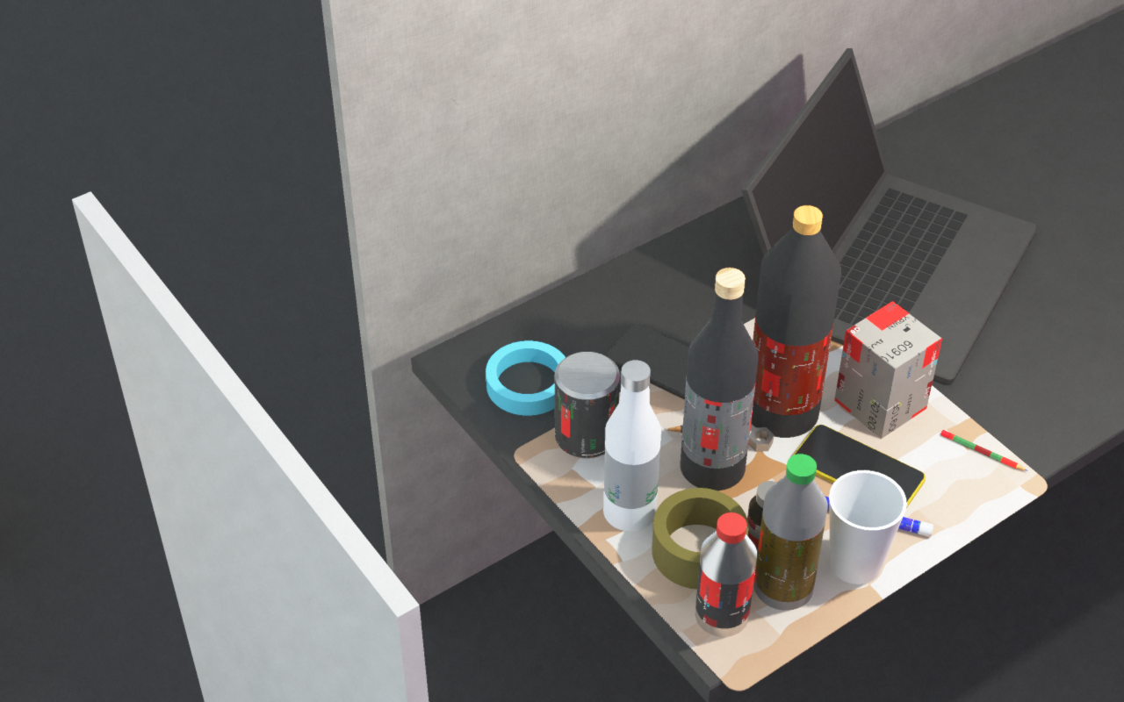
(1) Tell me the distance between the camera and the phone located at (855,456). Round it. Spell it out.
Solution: Seven feet.
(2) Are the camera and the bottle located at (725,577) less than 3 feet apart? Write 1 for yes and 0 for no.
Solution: 0
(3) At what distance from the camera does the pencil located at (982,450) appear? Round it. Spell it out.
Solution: Seven feet.
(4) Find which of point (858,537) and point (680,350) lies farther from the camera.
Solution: Point (680,350).
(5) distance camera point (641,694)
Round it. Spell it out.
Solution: Eight feet.
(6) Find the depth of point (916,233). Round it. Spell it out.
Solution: Eight feet.
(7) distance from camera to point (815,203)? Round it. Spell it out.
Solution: Seven feet.
